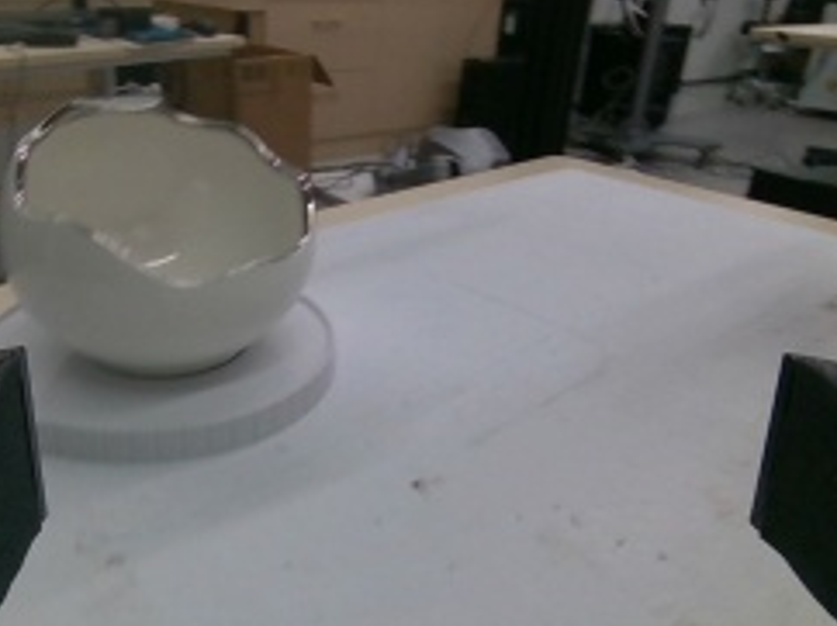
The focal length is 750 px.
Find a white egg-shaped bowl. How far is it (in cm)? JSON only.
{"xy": [157, 223], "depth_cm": 36.7}
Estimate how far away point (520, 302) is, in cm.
44.5
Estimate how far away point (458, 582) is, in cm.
24.6
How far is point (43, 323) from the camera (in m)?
0.302
